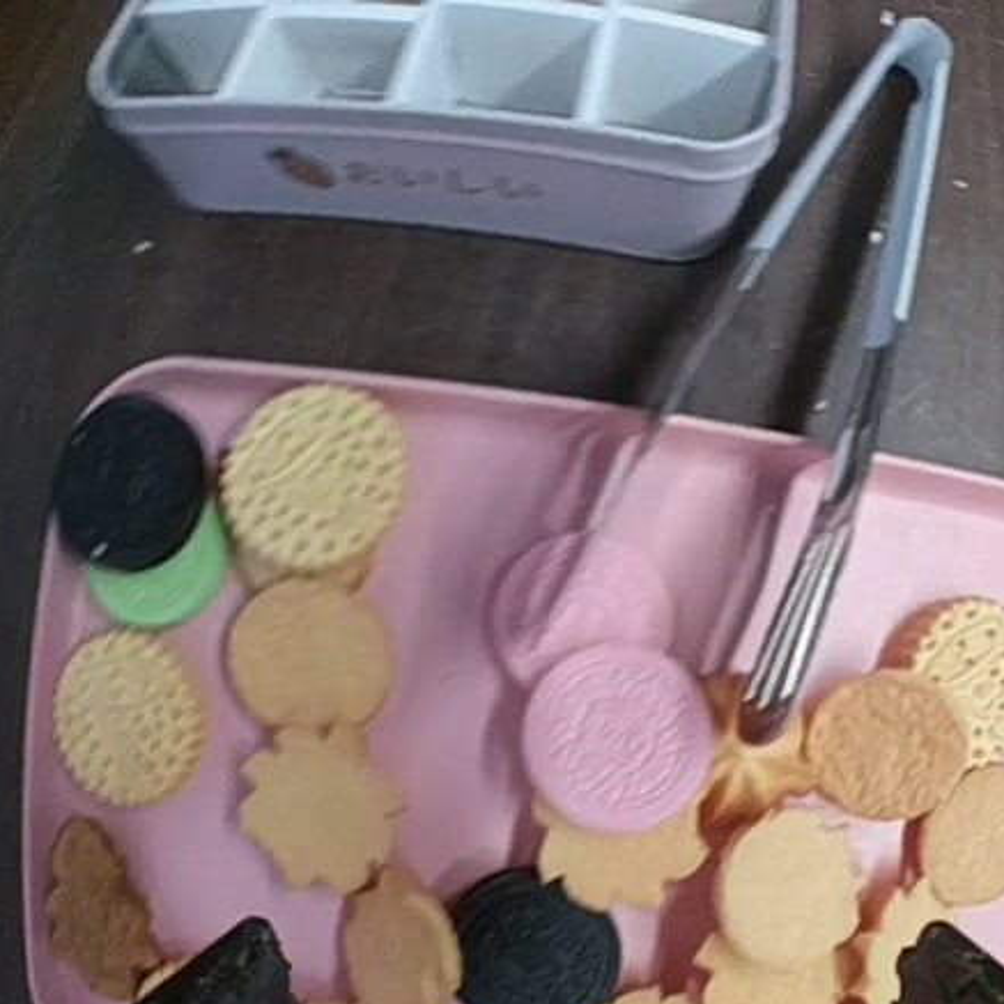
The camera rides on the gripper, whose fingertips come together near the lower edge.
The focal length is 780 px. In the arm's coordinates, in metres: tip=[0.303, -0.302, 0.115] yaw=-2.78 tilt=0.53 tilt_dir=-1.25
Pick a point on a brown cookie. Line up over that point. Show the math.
Brown cookie: pixel (885, 736)
Where the gripper would land: (587, 836)
Gap right in the picture ~ 0.077 m
Gap up in the picture ~ 0.022 m
Picture right, in the arm's axes = (cos(yaw), sin(yaw)) = (cos(-2.78), sin(-2.78)) = (-0.935, -0.354)
Picture up, in the arm's axes = (-sin(yaw), cos(yaw)) = (0.354, -0.935)
Move = gap right * picture right + gap up * picture up = 0.077 * (-0.935, -0.354) + 0.022 * (0.354, -0.935) = (-0.064, -0.048) m
New position = tip + move = (0.303, -0.302) + (-0.064, -0.048) = (0.239, -0.350) m
Distance to move = sqrt((-0.064)**2 + (-0.048)**2) = 0.080 m
Lined up before the move (within 0.02 m)? 0.080 >= 0.02, so no
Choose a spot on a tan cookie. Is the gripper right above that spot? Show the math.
Tan cookie: pixel (132, 706)
Where the gripper would land: (587, 836)
Gap right in the picture ~ -0.120 m
Gap up in the picture ~ 0.027 m
Picture right, in the arm's axes = (cos(yaw), sin(yaw)) = (cos(-2.78), sin(-2.78)) = (-0.935, -0.354)
Picture up, in the arm's axes = (-sin(yaw), cos(yaw)) = (0.354, -0.935)
Move = gap right * picture right + gap up * picture up = -0.120 * (-0.935, -0.354) + 0.027 * (0.354, -0.935) = (0.122, 0.017) m
New position = tip + move = (0.303, -0.302) + (0.122, 0.017) = (0.425, -0.285) m
Distance to move = sqrt(0.122**2 + 0.017**2) = 0.123 m
Lined up (within 0.02 m)? 0.123 >= 0.02, so no
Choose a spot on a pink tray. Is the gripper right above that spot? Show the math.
Pink tray: pixel (508, 465)
Where the gripper would land: (587, 836)
Gap right in the picture ~ -0.020 m
Gap up in the picture ~ 0.092 m
Picture right, in the arm's axes = (cos(yaw), sin(yaw)) = (cos(-2.78), sin(-2.78)) = (-0.935, -0.354)
Picture up, in the arm's axes = (-sin(yaw), cos(yaw)) = (0.354, -0.935)
Move = gap right * picture right + gap up * picture up = -0.020 * (-0.935, -0.354) + 0.092 * (0.354, -0.935) = (0.051, -0.079) m
New position = tip + move = (0.303, -0.302) + (0.051, -0.079) = (0.354, -0.381) m
Distance to move = sqrt(0.051**2 + (-0.079)**2) = 0.094 m
Lined up (within 0.02 m)? 0.094 >= 0.02, so no
